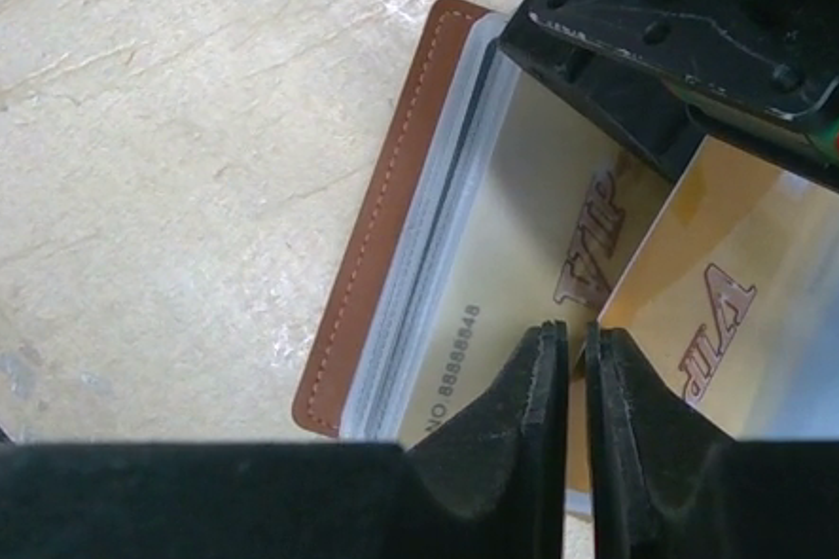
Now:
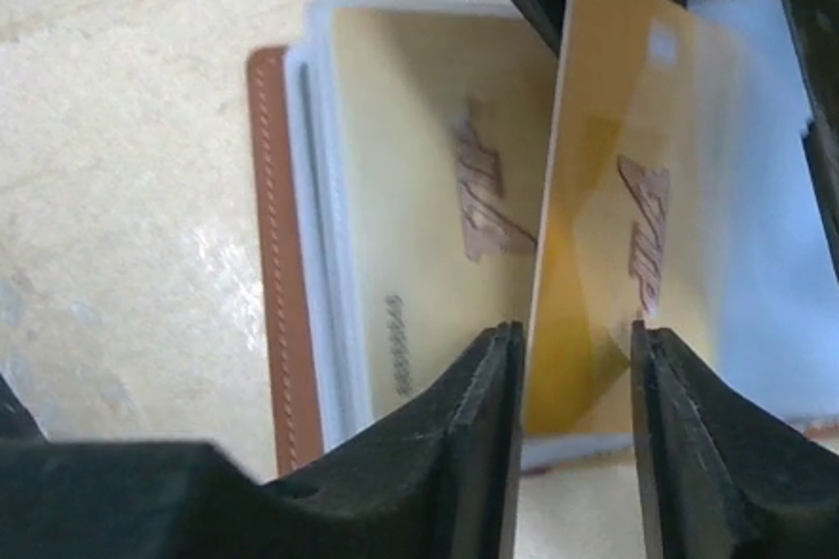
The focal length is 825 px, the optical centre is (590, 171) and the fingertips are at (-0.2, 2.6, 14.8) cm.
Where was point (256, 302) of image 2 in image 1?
[267, 364]
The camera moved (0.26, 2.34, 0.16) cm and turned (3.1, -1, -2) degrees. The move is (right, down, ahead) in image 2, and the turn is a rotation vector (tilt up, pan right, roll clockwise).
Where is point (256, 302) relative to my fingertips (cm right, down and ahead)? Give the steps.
Same point in image 1: (267, 364)
Lens distortion: small
With the camera's turn undone = (267, 364) rotated by (-3.1, 1, 2) degrees = (272, 399)
Shift in y = 399 - 302 = 97 px
Pixels from centre = 399 - 171 = 228 px
Depth = (focal length * move down - pixels from centre * move ahead) / shift = (825 * 2.34 - 228 * 0.16) / 97 = (1930.5 - 36.48) / 97 = 1894.02 / 97 = 19.5 cm
Right of the camera = (x - centre x) * depth / focal length = (256 - 590) * 19.5 / 825 = -7.9 cm
Down from the camera = (y - centre y) * depth / focal length = (302 - 171) * 19.5 / 825 = 3.1 cm
Offset = (right, down, depth) - fingertips = (-7.9, 3.1, 19.5) - (-0.2, 2.6, 14.8) = (-7.7, 0.5, 4.7) cm
Would the fingertips close on that exact spot? no
